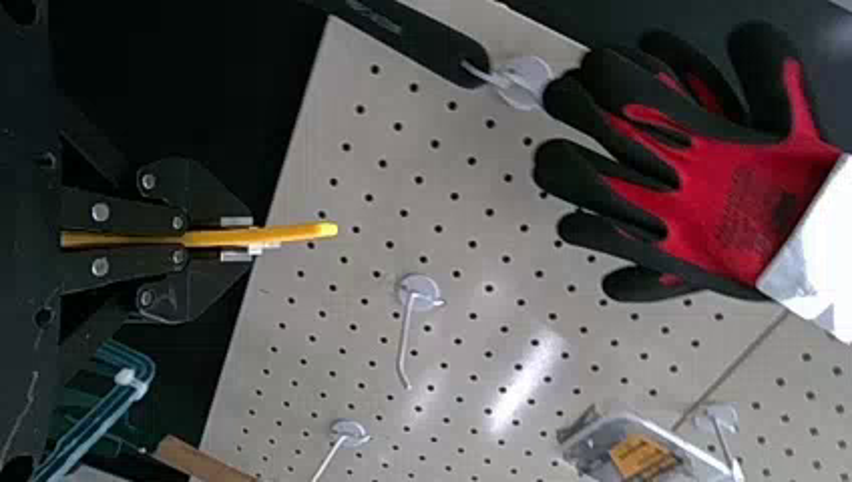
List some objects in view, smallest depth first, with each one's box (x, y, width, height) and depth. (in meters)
metal hook: [396, 275, 50, 115], 0.355 m
metal hook: [693, 404, 50, 78], 0.379 m
metal hook: [311, 420, 61, 62], 0.425 m

